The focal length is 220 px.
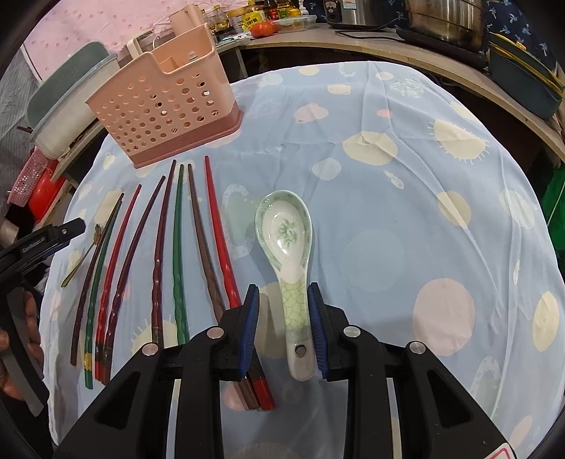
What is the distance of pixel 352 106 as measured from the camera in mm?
218

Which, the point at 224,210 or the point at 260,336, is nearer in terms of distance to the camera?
the point at 260,336

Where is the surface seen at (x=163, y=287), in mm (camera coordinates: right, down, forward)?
(-98, 40, 155)

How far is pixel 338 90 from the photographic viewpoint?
0.806 feet

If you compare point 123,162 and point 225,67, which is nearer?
point 123,162

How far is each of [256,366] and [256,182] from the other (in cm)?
14.4

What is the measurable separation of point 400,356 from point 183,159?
281 mm

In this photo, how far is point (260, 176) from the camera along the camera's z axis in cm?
18.8

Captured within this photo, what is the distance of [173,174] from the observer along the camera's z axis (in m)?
0.228

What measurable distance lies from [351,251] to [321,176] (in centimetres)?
6.9

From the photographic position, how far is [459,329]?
0.093 metres

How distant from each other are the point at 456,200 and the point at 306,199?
0.404 ft

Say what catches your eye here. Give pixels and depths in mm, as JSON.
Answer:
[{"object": "pink perforated utensil holder", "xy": [165, 102], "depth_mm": 192}, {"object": "white-and-green ceramic spoon", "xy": [288, 240], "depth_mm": 142}]

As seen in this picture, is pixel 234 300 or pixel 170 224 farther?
pixel 170 224

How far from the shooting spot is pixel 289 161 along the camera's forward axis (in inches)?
7.43

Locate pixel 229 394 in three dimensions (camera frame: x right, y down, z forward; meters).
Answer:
(-0.034, 0.097, 0.107)

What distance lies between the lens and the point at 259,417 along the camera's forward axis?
0.097 m

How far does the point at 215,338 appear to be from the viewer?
0.070 metres
